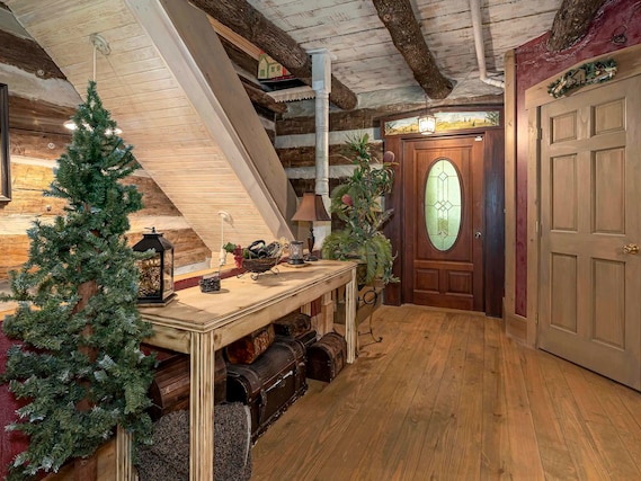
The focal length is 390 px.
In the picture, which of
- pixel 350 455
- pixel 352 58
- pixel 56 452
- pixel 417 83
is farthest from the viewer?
pixel 417 83

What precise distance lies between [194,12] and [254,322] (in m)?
1.89

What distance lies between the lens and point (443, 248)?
181 inches

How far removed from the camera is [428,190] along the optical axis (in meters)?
4.66

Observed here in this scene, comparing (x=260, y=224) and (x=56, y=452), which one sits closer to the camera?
(x=56, y=452)

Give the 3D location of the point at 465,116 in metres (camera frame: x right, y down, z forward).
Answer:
(1.63, -1.39, 4.28)

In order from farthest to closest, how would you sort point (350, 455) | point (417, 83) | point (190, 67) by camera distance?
1. point (417, 83)
2. point (190, 67)
3. point (350, 455)

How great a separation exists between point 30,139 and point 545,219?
3658mm

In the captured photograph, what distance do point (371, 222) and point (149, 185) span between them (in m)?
2.03

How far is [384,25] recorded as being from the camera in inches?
114

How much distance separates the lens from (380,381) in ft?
8.90

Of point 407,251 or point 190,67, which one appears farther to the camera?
point 407,251

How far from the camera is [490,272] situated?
4333 mm

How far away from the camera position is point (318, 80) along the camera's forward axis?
3.58 m

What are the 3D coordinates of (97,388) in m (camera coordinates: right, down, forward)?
(-0.80, 0.53, 1.41)

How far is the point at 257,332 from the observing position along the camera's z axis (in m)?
2.21

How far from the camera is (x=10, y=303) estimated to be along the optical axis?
6.93 feet

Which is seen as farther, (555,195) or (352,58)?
(352,58)

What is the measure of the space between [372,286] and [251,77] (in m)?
2.61

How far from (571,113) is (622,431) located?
7.25 feet

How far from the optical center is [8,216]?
2.15m

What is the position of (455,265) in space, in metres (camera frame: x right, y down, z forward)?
(1.61, 0.29, 4.53)

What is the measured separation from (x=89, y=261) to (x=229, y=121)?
1461mm
